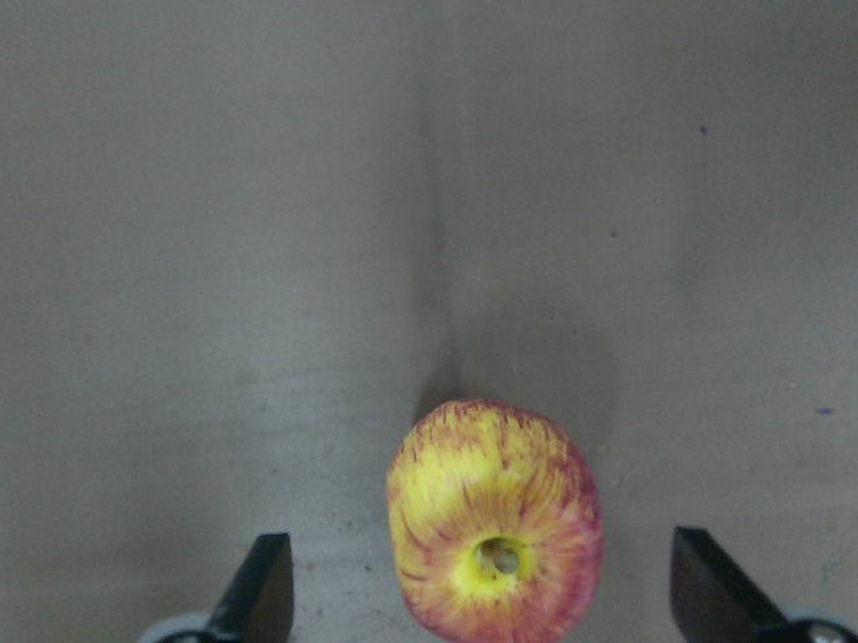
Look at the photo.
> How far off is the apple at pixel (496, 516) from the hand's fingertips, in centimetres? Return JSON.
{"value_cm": 1}
